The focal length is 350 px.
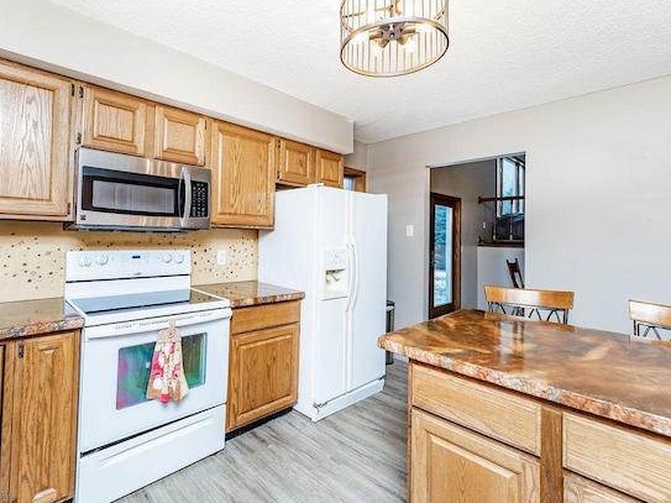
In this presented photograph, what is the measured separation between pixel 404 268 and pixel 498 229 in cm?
283

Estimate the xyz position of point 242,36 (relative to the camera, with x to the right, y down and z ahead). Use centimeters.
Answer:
(-54, -125, 200)

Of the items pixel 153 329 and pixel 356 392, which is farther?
pixel 356 392

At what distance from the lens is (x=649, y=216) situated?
96.4 inches

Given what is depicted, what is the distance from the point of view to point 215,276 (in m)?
2.83

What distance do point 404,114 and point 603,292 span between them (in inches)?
85.7

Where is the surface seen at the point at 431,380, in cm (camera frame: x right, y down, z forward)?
(35, 46, 125)

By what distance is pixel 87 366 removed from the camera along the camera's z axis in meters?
1.64

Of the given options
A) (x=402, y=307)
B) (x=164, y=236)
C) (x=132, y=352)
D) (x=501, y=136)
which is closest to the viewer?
(x=132, y=352)

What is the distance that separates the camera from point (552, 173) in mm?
2866

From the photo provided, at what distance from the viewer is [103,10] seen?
1.80 m

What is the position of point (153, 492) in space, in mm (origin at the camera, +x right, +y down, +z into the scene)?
(-942, 1250, 1816)

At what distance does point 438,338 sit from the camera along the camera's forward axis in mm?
1385

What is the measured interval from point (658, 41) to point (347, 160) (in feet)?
8.74

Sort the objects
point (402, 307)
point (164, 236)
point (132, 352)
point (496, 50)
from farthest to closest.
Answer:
1. point (402, 307)
2. point (164, 236)
3. point (496, 50)
4. point (132, 352)

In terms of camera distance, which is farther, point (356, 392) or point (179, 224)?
point (356, 392)

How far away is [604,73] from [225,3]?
249cm

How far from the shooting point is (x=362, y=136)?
3.91 m

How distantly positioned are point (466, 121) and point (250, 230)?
7.55 ft

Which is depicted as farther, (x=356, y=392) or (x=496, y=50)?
(x=356, y=392)

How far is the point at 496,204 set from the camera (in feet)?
19.9

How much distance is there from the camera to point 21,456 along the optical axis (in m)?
1.51

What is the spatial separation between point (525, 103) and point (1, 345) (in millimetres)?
3691
